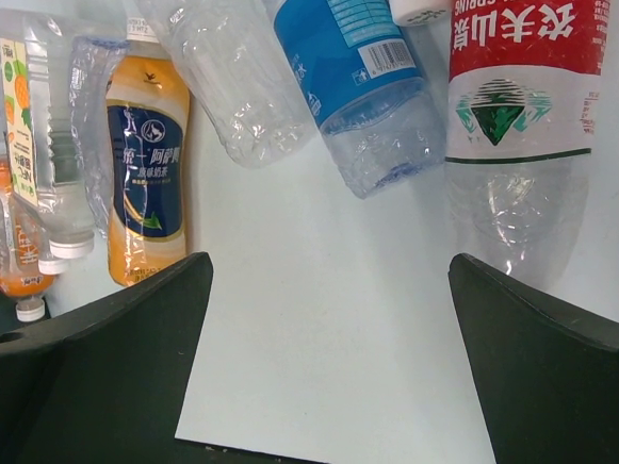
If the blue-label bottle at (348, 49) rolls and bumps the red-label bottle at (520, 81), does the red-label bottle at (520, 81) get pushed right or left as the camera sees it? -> right
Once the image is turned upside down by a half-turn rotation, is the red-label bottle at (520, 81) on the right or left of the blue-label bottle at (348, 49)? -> left
